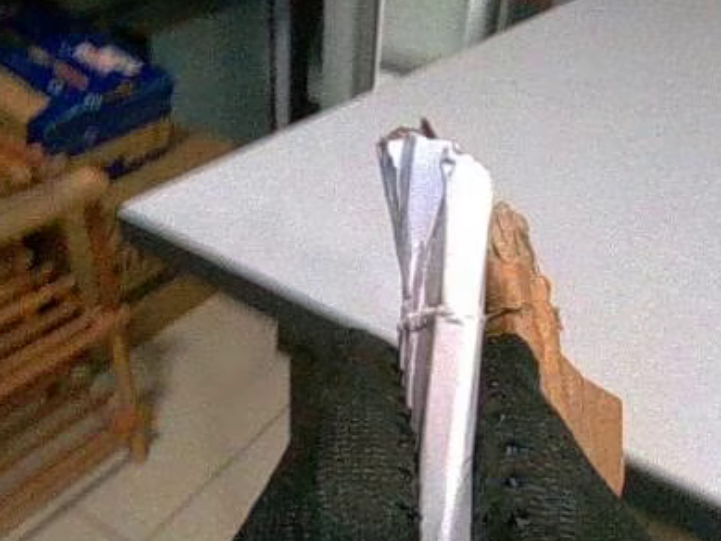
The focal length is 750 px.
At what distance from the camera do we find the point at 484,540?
0.062m

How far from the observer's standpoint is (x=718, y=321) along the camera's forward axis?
0.267 m

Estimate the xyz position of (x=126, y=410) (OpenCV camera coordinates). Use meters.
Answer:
(-0.311, 0.187, 0.994)

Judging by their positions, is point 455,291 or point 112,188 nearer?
point 455,291

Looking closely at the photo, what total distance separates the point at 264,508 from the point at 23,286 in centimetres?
99.4

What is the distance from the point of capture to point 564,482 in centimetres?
6.3

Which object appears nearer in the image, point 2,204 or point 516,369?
point 516,369

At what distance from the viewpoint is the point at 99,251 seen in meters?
0.872

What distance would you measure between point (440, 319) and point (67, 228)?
98.3 cm

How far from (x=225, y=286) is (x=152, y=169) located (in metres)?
0.920

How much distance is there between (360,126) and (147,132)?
804 mm

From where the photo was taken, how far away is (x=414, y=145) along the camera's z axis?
0.101 metres

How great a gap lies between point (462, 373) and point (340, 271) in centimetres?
21.0

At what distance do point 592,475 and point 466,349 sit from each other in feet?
0.057

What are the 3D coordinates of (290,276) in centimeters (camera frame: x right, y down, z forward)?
(-2.6, 0.3, 27.9)

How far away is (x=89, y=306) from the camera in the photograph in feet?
3.357

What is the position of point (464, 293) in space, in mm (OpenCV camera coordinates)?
(11, 3, 80)

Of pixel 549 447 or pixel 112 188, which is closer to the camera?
pixel 549 447

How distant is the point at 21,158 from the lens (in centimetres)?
82.8

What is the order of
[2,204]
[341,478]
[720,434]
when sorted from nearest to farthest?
[341,478]
[720,434]
[2,204]

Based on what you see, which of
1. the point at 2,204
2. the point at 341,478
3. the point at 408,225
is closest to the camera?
the point at 341,478

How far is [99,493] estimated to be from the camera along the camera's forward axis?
1.009 metres

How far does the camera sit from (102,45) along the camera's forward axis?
3.601 feet
